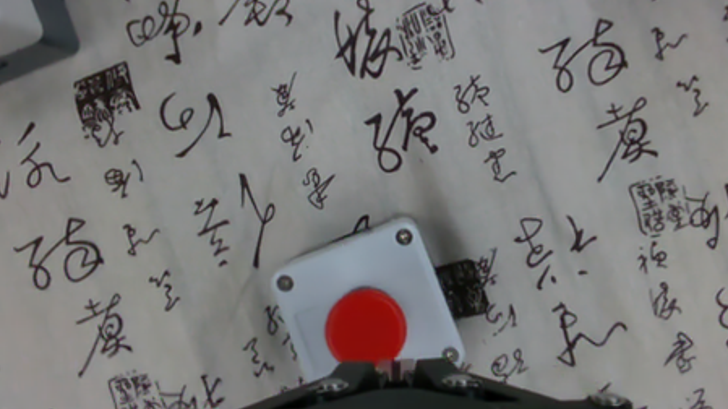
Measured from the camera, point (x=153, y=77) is 39.9 cm away.
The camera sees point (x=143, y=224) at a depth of 40.5 cm.
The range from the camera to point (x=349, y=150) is 39.6 cm.
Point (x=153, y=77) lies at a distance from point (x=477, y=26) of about 17.6 cm.
